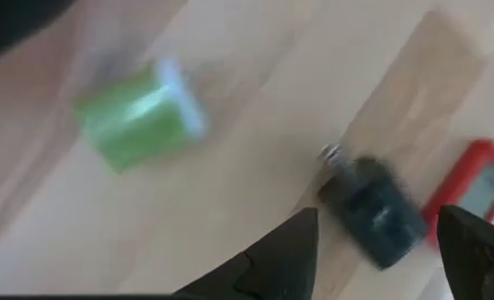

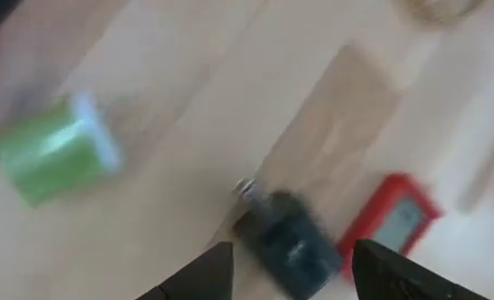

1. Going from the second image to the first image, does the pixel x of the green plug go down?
no
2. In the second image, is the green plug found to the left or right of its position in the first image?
left
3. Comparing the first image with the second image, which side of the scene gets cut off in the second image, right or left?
left
